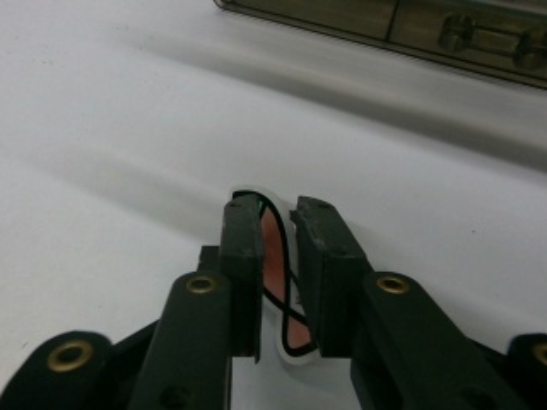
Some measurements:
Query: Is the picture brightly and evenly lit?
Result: No, the picture is rather dim, with soft shadows across the surface.
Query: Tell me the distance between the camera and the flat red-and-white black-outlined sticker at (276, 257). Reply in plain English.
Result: Relative to the camera, the flat red-and-white black-outlined sticker at (276, 257) sits at a depth of 9.7cm.
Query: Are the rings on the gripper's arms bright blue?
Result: No, the rings on the gripper's arms are brass-coloured.
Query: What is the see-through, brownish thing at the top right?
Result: It looks like part of a tinted, clear plastic case or container.
